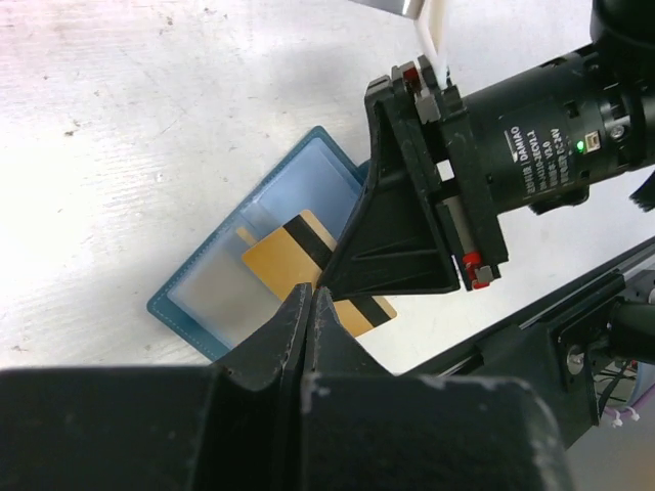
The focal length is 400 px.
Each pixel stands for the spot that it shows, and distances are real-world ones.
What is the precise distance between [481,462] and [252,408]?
0.080ft

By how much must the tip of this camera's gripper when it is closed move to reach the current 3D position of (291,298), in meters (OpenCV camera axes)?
(-0.006, -0.002, -0.021)

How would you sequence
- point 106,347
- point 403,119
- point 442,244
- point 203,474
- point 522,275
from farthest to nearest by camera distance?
point 522,275, point 106,347, point 442,244, point 403,119, point 203,474

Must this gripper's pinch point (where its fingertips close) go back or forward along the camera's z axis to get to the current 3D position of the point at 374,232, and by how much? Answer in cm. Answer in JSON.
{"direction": "forward", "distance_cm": 5.1}

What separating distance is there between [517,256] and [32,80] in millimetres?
378

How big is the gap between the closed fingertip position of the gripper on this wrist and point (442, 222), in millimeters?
68

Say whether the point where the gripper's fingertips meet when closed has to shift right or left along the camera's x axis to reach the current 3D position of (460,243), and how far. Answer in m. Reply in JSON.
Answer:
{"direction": "right", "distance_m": 0.064}

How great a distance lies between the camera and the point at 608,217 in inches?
17.22

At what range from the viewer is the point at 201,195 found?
0.24 metres

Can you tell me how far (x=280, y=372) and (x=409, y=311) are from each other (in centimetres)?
25.2

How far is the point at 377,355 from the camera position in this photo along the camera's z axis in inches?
11.81

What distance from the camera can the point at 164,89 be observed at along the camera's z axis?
0.749 ft

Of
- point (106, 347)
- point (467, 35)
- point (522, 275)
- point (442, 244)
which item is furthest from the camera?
point (522, 275)

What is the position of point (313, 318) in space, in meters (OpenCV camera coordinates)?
(-0.003, 0.018, 0.109)

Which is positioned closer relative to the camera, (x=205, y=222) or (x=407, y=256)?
(x=407, y=256)

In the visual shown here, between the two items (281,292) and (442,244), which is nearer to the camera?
(442,244)

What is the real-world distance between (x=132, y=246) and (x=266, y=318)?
91mm

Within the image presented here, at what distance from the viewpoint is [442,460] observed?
1.15 inches

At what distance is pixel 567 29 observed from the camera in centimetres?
39.6

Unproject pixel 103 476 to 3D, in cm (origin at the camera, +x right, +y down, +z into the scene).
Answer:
(-1.6, 1.6, 2.9)

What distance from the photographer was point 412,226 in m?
0.19

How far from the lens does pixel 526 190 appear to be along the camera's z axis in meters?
0.17

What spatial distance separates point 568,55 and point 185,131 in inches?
7.67

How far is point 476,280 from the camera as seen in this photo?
7.21 inches

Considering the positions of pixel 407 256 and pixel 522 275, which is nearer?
pixel 407 256

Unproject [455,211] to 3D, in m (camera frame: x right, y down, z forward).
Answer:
(0.056, -0.017, 0.171)

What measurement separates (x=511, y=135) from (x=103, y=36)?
21.2cm
